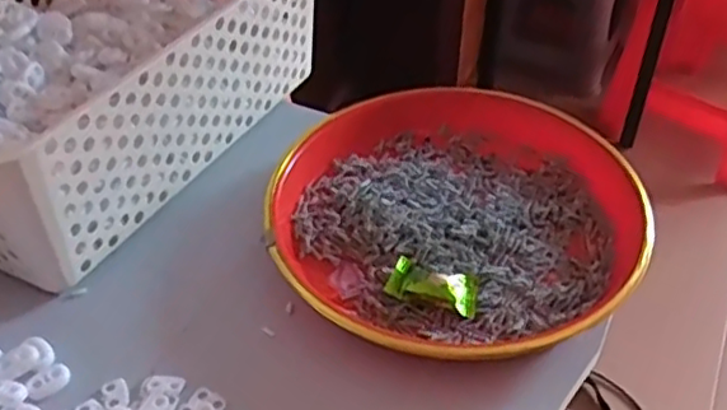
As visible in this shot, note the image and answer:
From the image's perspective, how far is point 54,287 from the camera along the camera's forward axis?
16.89 inches

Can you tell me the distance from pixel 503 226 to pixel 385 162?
0.10m

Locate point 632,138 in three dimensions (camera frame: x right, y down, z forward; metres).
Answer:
(0.598, -0.148, 1.678)

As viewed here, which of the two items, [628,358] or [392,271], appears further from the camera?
[628,358]

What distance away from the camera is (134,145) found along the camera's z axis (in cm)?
43.2

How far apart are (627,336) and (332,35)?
1.07 meters

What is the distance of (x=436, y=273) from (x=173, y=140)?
18.1cm

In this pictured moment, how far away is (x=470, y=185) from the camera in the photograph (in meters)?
0.49

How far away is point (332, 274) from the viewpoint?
1.448 feet

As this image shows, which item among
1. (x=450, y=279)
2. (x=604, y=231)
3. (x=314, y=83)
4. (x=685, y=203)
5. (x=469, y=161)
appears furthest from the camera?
(x=314, y=83)

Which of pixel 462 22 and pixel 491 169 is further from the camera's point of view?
pixel 462 22

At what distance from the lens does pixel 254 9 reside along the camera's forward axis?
0.48 metres

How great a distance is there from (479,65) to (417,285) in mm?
1460

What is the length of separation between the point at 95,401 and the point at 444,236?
0.21 m

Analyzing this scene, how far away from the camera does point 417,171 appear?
49.6 centimetres

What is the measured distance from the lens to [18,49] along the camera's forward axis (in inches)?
19.45

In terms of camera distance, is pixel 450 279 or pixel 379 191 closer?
pixel 450 279

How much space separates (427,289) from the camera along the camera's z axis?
412 millimetres

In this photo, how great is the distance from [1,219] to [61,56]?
0.487 feet

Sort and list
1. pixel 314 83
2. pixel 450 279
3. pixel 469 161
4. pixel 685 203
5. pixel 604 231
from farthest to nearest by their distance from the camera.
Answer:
pixel 314 83, pixel 685 203, pixel 469 161, pixel 604 231, pixel 450 279

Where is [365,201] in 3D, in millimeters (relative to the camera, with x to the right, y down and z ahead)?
(1, -2, 473)

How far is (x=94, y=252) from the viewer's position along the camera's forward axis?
0.44 meters

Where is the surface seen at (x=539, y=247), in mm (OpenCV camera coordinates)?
(105, 25, 449)
